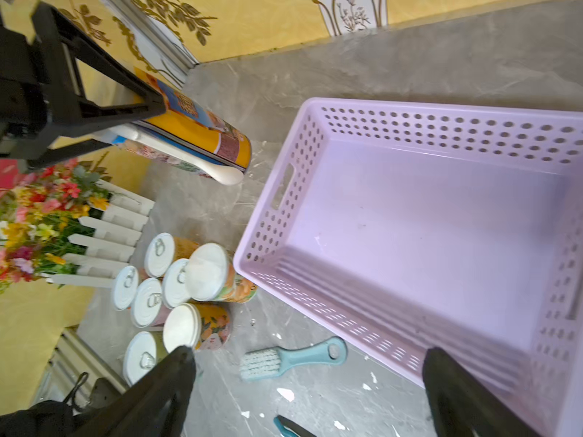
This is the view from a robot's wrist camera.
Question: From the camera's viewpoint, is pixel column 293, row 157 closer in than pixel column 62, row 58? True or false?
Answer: False.

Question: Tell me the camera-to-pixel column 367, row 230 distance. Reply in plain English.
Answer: Pixel column 367, row 230 is at a depth of 34.5 centimeters.

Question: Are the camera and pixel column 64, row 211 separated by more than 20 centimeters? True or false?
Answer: True.

